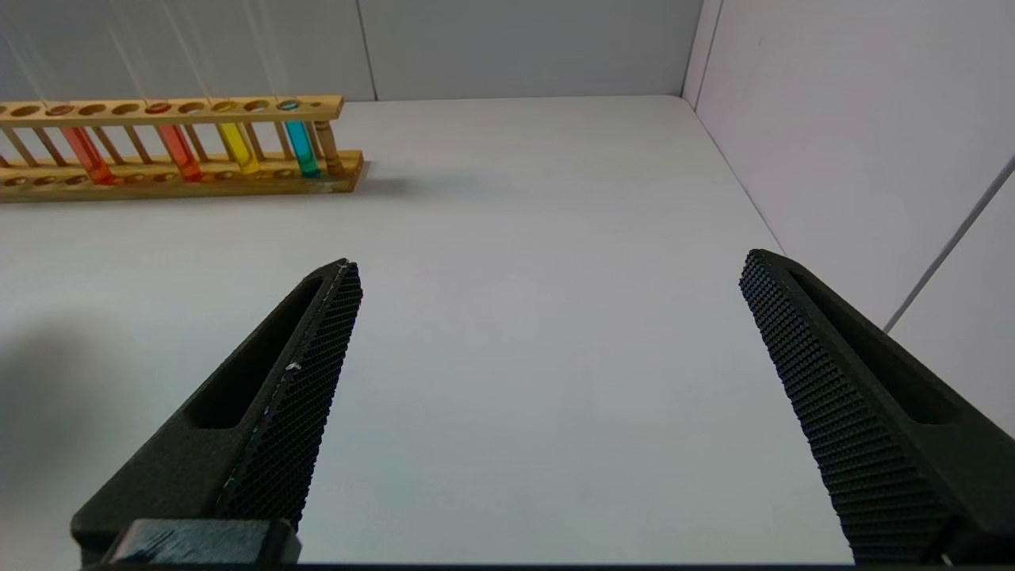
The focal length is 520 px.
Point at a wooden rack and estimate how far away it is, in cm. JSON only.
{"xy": [174, 185], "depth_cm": 51.1}
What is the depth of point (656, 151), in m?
0.616
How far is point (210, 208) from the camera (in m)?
0.502
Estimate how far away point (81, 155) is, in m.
0.503
